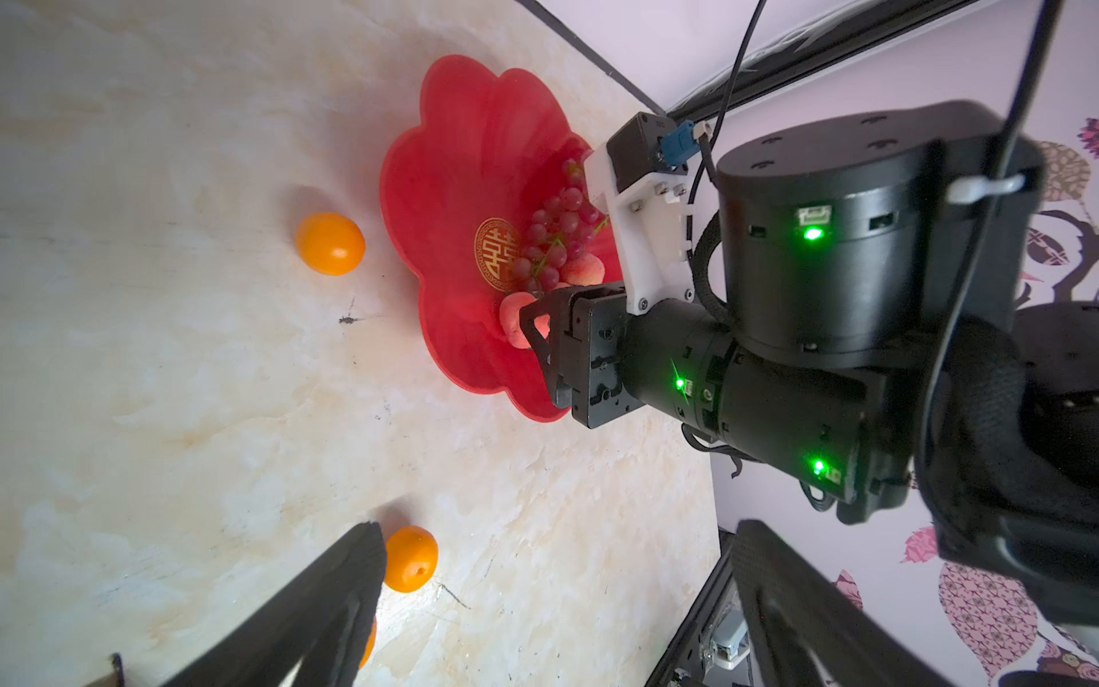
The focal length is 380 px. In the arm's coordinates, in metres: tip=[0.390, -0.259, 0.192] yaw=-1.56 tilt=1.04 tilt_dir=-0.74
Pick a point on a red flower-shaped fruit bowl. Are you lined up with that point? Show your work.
Red flower-shaped fruit bowl: at (471, 170)
Going straight down, the gripper lands at: (302, 480)
Error right in the picture ≈ 0.091 m
Error up in the picture ≈ 0.213 m
Picture right, in the arm's axes = (cos(yaw), sin(yaw)) = (cos(-1.56), sin(-1.56)) = (0.011, -1.000)
Picture up, in the arm's axes = (-sin(yaw), cos(yaw)) = (1.000, 0.011)
Move = error right * picture right + error up * picture up = 0.091 * (0.011, -1.000) + 0.213 * (1.000, 0.011) = (0.214, -0.089) m
Goal = tip + move = (0.390, -0.259) + (0.214, -0.089) = (0.604, -0.348) m
Length of the move = sqrt(0.214^2 + (-0.089)^2) = 0.232 m
Lined up (within 0.02 m)? 0.232 >= 0.02, so no
